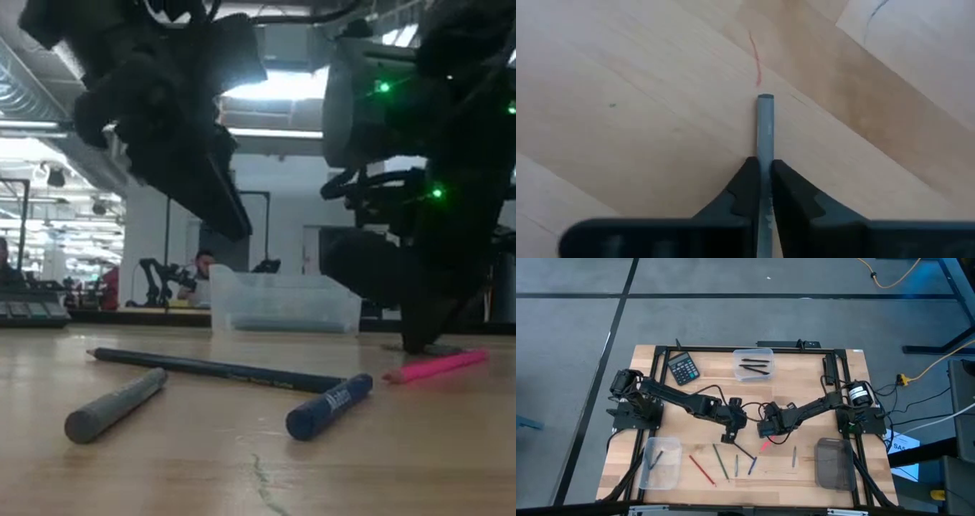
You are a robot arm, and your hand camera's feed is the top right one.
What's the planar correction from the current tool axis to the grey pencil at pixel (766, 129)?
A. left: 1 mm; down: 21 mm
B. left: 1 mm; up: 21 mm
B. left: 1 mm; up: 21 mm
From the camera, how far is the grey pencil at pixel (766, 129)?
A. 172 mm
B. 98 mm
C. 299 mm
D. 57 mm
B. 98 mm
